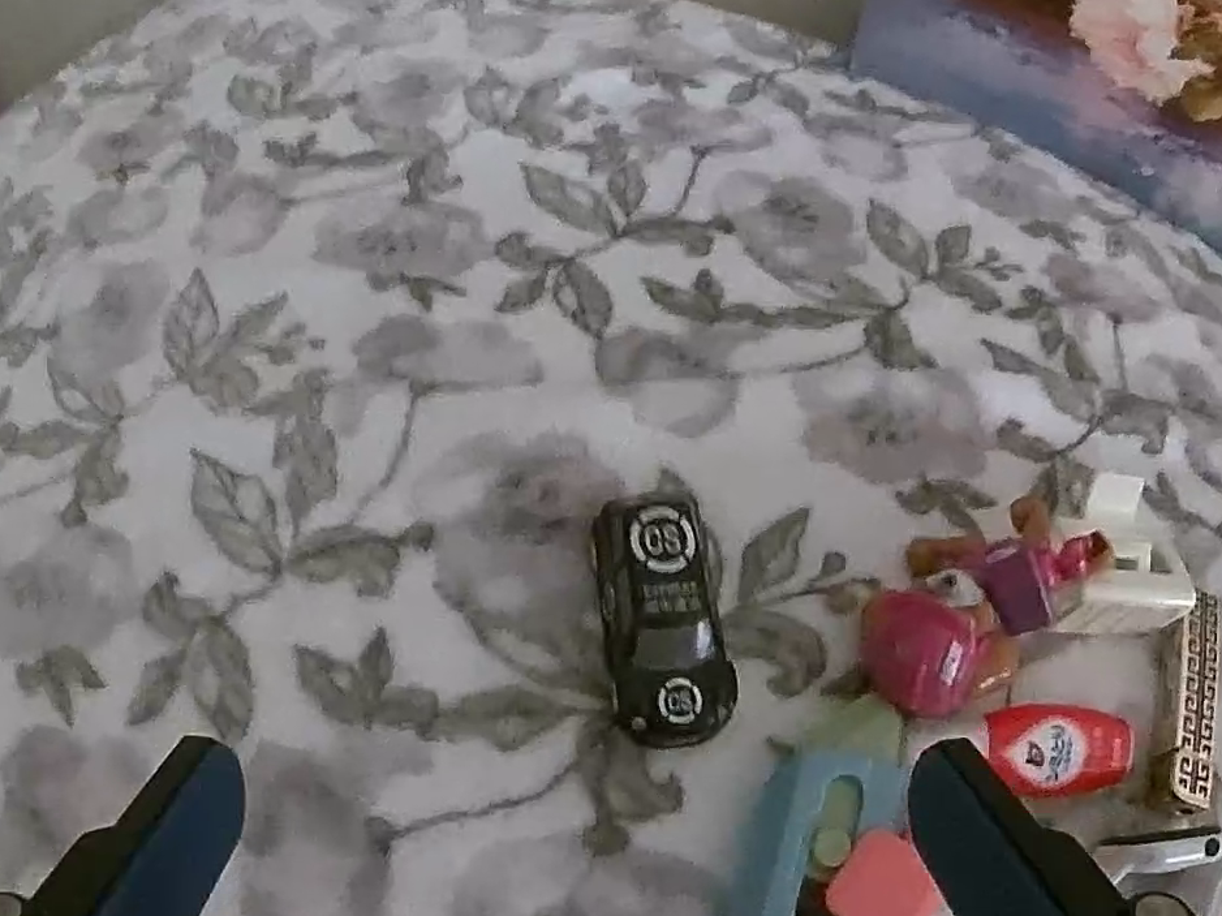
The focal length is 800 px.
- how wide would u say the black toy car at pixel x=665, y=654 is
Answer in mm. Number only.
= 31
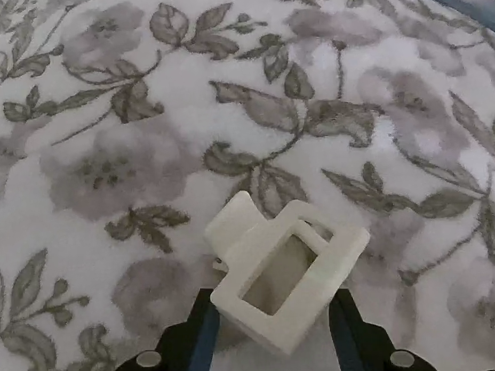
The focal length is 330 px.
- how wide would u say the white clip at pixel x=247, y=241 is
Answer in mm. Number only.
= 52
